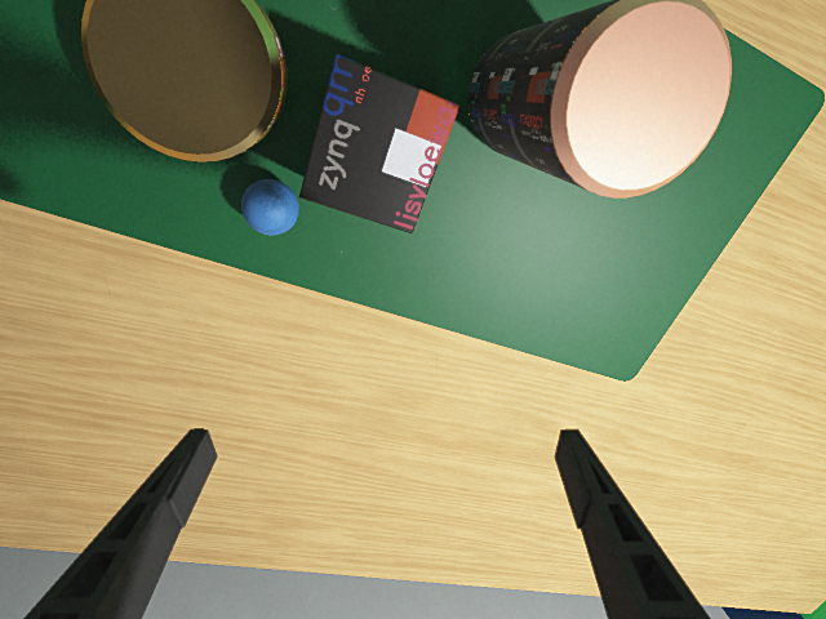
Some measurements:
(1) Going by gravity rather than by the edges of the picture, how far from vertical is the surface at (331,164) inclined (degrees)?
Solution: 90
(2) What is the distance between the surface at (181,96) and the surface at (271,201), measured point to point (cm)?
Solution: 6.1
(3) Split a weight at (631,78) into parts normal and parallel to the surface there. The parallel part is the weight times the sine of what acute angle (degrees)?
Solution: 0
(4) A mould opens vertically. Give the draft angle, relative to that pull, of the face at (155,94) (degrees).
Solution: 90
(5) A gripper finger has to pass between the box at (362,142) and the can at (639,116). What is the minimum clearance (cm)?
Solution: 1.6
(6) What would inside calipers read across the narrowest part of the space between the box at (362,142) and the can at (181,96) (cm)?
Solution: 2.1
